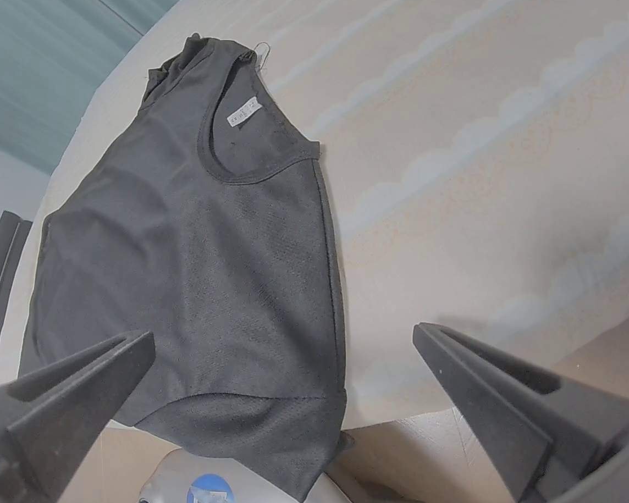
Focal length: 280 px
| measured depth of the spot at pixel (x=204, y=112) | 25.8 centimetres |
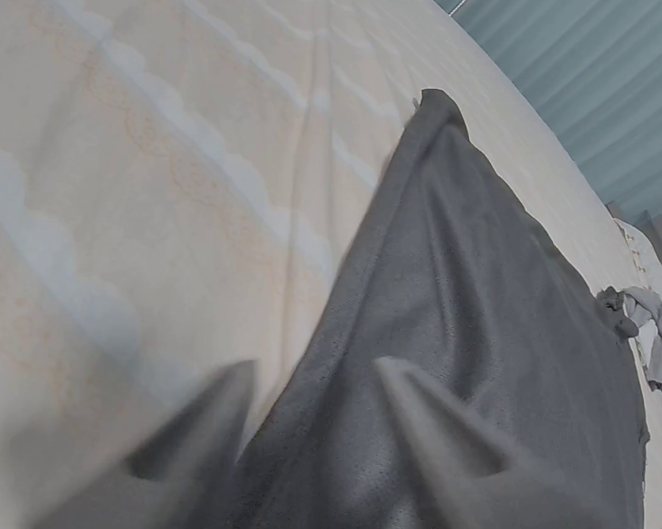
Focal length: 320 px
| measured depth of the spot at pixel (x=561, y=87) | 116.5 centimetres |
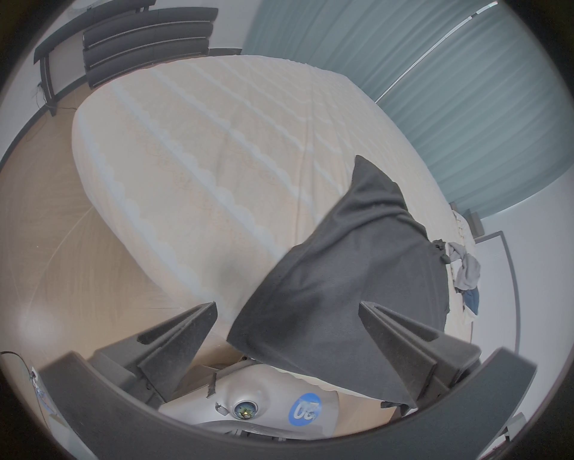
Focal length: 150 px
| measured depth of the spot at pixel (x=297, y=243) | 17.1 centimetres |
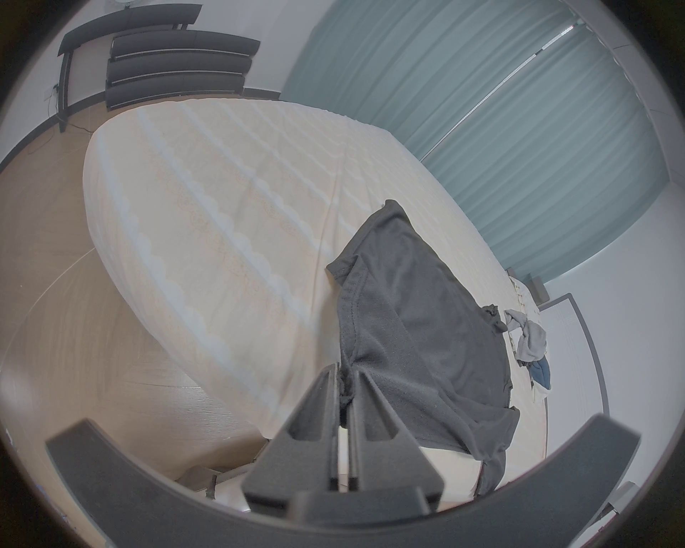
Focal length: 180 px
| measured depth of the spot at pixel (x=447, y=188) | 134.9 centimetres |
